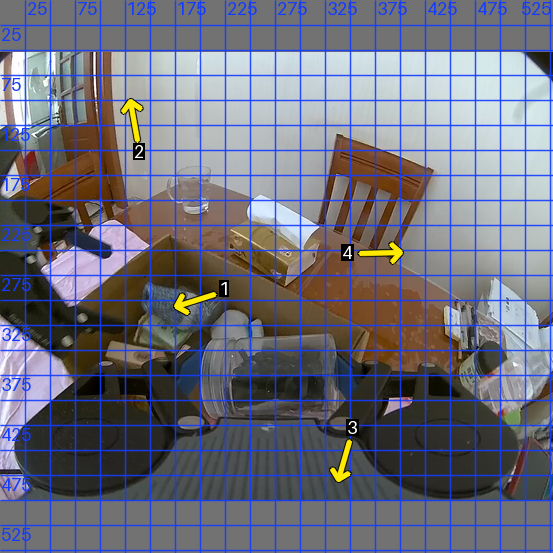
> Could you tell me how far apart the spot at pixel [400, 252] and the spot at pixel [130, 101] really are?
about 1.949 m
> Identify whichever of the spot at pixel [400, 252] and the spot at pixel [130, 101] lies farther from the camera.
the spot at pixel [130, 101]
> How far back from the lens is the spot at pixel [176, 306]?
about 0.277 m
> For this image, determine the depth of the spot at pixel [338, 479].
about 0.038 m
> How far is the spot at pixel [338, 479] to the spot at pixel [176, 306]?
about 0.266 m
